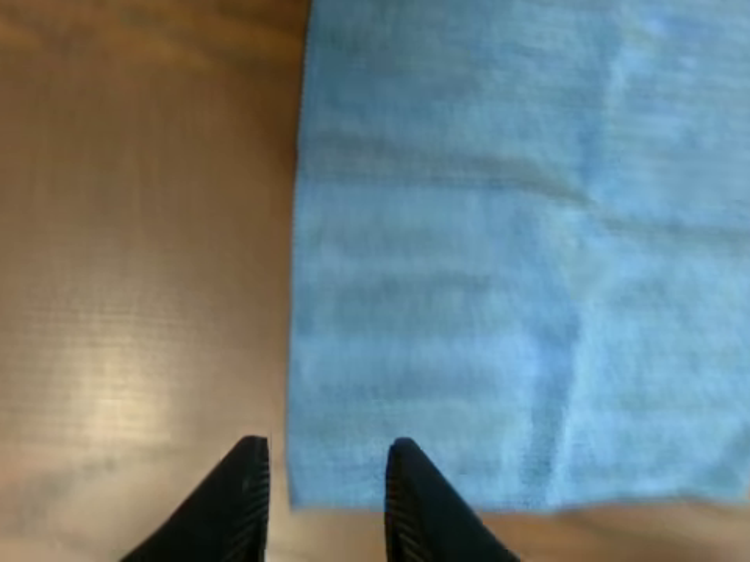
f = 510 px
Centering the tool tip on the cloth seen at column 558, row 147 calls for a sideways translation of 11.9cm to the right.
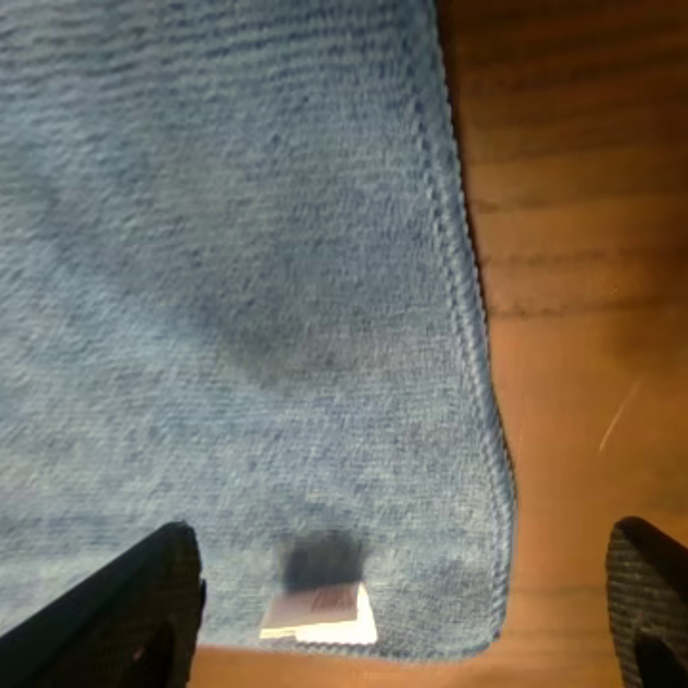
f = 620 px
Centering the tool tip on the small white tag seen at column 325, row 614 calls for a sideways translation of 1.6cm to the left.
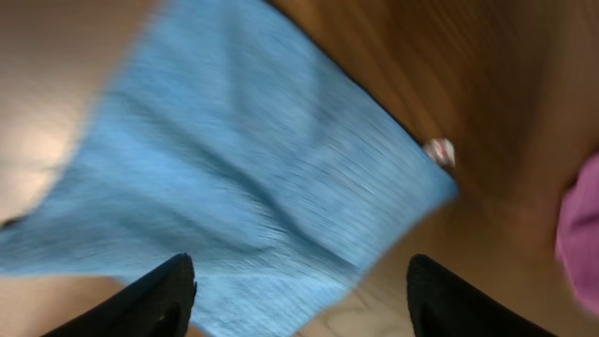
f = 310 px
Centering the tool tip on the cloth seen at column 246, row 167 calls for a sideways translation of 4.3cm to the left.
